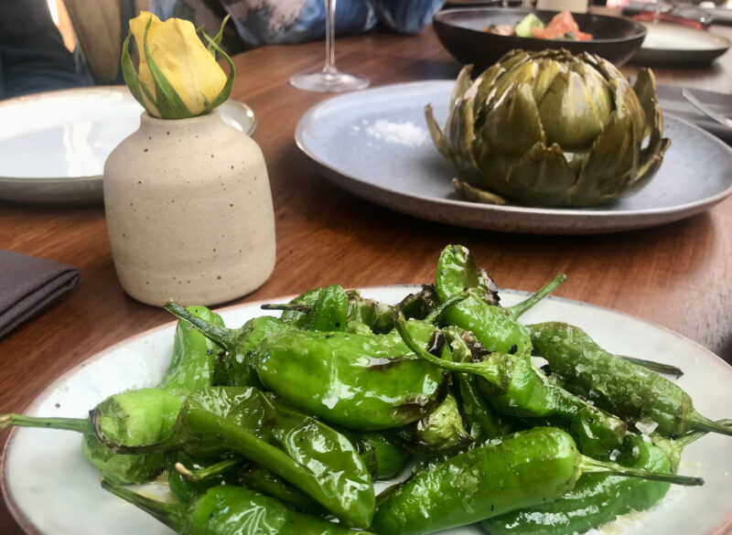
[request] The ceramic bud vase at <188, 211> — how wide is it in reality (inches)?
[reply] 2.8 inches
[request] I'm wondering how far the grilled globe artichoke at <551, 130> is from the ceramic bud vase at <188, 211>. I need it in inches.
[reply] 7.5 inches
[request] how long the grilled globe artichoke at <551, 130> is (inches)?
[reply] 4.5 inches
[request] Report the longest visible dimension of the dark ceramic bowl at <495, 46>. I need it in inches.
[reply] 5.7 inches
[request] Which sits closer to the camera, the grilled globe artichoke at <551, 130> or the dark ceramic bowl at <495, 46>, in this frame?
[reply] the grilled globe artichoke
